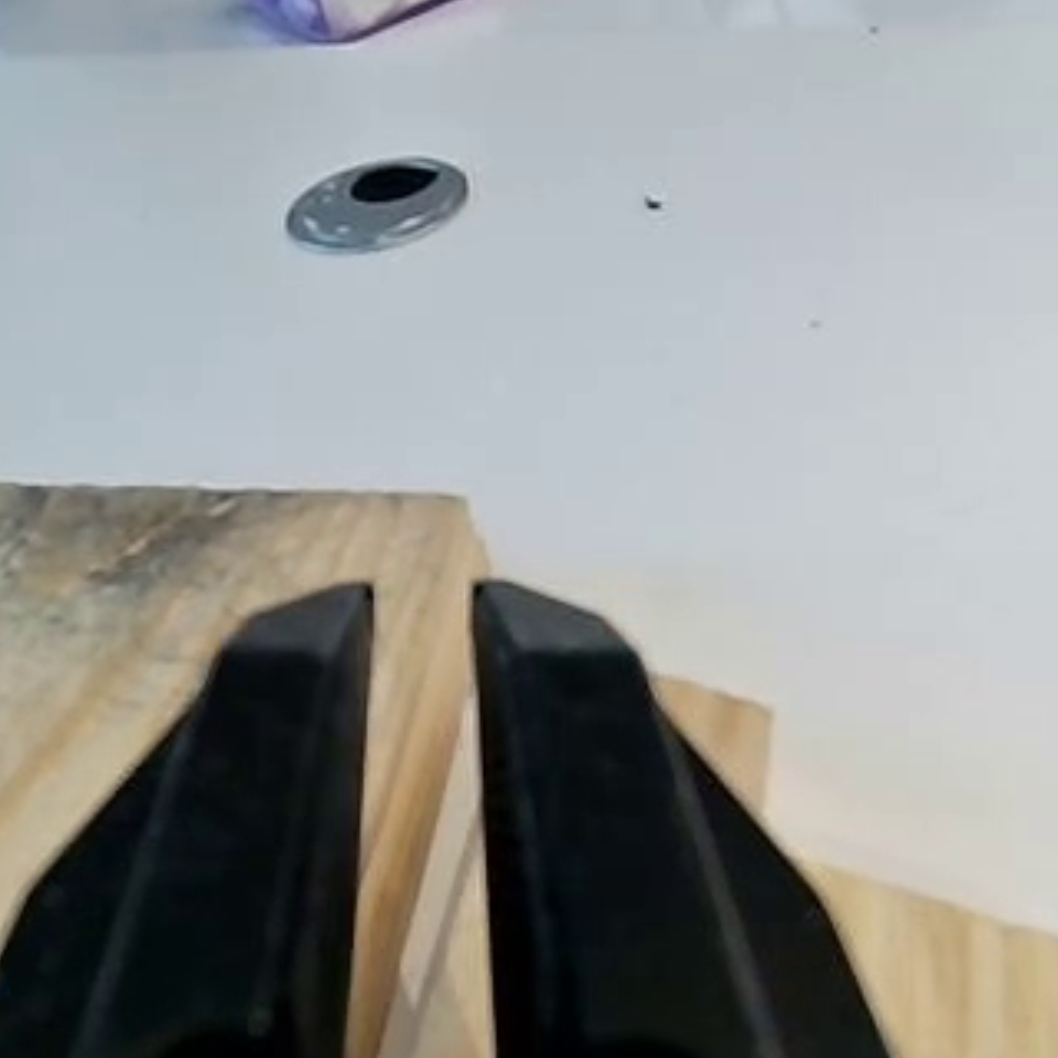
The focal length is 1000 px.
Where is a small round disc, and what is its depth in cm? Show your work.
Pixel: (385, 203)
Endpoints: (290, 218), (467, 193)
Size in the image = √((467 - 290)² + (218 - 193)²) = 179 px
Physical size ≈ 5.7 cm
Depth = focal length · physical size / size in the image = 1000 · 5.7 / 179 = 31.8 cm
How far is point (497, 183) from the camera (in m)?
0.31
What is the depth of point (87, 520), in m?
0.19
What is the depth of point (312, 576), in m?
0.17
